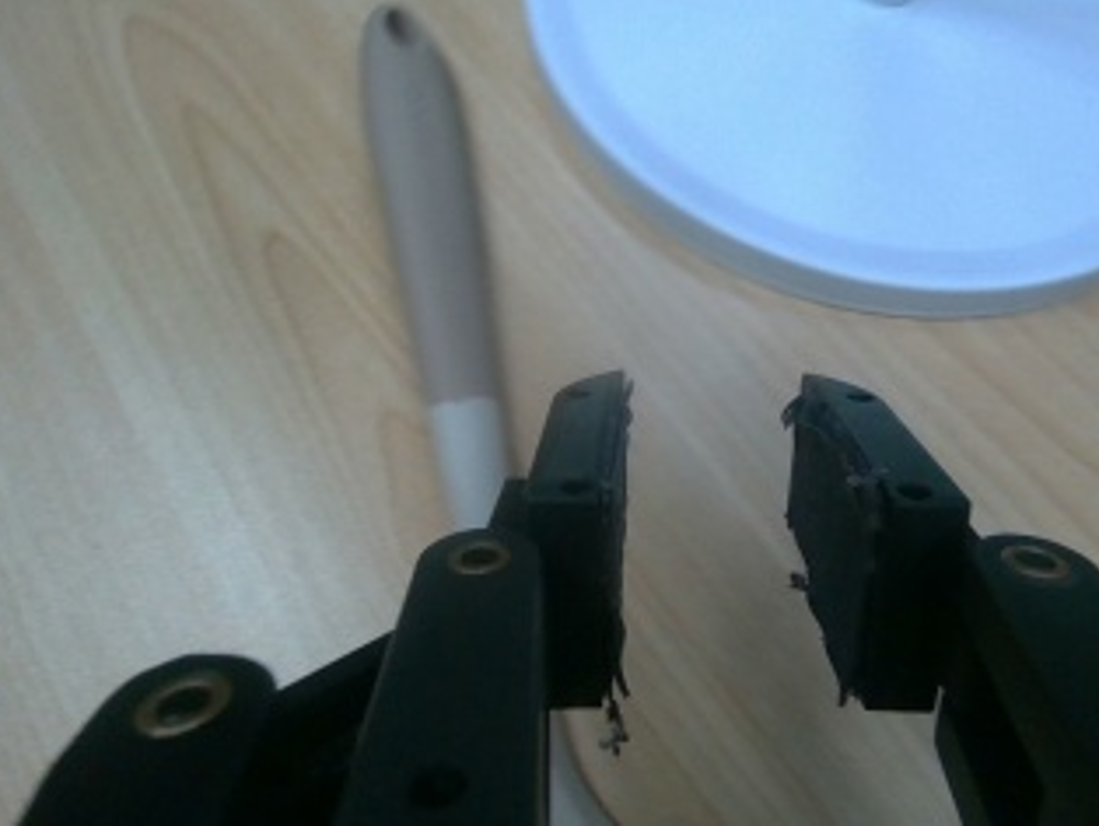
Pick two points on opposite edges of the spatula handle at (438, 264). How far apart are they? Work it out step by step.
Physical size: about 2.2 cm
Edge pixels: (395, 273), (488, 255)
Apparent size = sqrt((488 - 395)^2 + (273 - 255)^2) = 95 px
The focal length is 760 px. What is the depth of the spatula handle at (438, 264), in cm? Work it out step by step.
Distance = focal length * physical size / apparent size = 760 * 2.2 / 95 = 17.6 cm
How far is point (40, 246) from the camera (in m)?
0.18
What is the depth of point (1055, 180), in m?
0.20
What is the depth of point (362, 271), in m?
0.19
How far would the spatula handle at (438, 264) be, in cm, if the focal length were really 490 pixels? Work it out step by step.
Distance = focal length * physical size / apparent size = 490 * 2.2 / 95 = 11.3 cm
